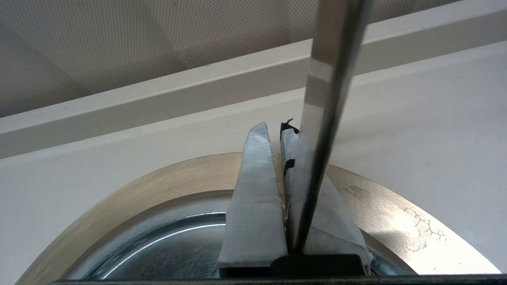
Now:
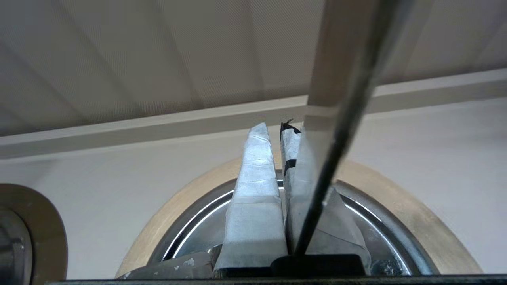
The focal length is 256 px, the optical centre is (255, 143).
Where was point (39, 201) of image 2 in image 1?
out of view
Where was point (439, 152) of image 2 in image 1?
[487, 133]
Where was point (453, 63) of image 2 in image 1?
out of view
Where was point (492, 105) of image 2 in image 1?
out of view
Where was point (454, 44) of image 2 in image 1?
out of view
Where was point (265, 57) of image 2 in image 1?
out of view
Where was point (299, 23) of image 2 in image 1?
out of view
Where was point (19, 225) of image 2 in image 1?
out of view
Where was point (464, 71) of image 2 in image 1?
out of view
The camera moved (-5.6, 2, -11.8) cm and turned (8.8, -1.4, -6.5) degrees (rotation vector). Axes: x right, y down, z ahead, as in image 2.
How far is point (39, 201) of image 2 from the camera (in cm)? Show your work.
In image 1: out of view, so can't triangulate
Depth ≈ 27.3 cm
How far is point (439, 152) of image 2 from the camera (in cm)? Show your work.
In image 1: (487, 133)
Lens distortion: small
With the camera's turn undone = (487, 133) rotated by (-8.8, 1.4, 6.5) degrees = (499, 200)
Disparity in x = 499 − 439 = 60 px
Pixels from centre = 499 − 255 = 244 px
Depth = (focal length × move right − pixels from centre × move ahead) ÷ disparity = (256 × (-5.6) − 244 × (-11.8)) ÷ 60 = (-1433.6 − (-2879.2)) ÷ 60 = 1445.6 ÷ 60 = 24.1 cm
